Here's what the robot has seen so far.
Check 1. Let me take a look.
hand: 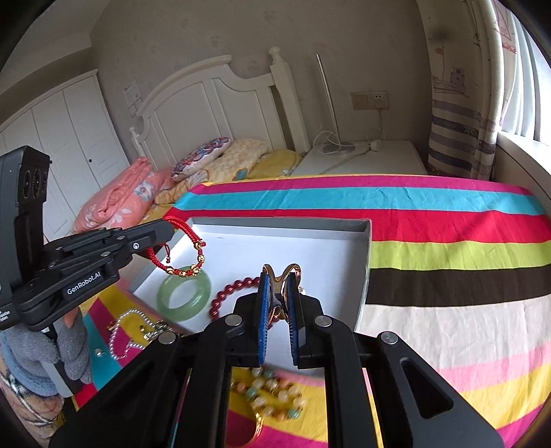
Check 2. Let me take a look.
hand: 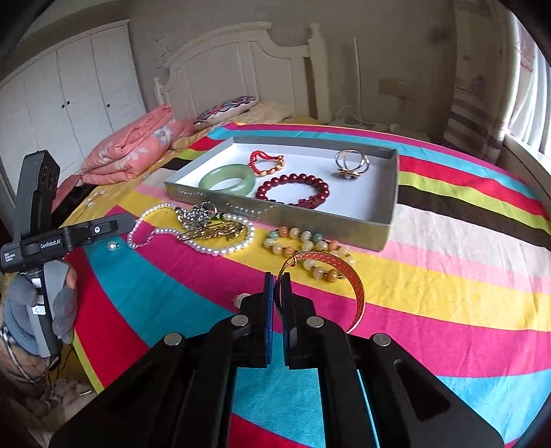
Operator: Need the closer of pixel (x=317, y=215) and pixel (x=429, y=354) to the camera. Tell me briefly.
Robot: Closer: pixel (x=429, y=354)
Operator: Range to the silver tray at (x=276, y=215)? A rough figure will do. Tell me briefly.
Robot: Maybe 20 cm.
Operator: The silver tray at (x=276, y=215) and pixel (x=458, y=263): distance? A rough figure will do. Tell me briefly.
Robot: Just about 18 cm.
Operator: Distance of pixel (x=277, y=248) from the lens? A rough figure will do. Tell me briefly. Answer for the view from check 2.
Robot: I'd estimate 18 cm.
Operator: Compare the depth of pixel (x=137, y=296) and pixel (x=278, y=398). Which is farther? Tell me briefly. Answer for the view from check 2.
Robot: I'd go with pixel (x=137, y=296).
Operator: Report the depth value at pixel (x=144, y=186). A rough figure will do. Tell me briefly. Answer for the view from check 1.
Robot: I'd say 105 cm.
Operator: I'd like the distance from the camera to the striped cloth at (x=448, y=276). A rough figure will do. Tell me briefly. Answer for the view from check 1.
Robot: I'd say 16 cm.
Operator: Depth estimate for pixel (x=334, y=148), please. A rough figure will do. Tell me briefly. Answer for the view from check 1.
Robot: Roughly 92 cm from the viewpoint.
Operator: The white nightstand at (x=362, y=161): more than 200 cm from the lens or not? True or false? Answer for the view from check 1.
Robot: False.
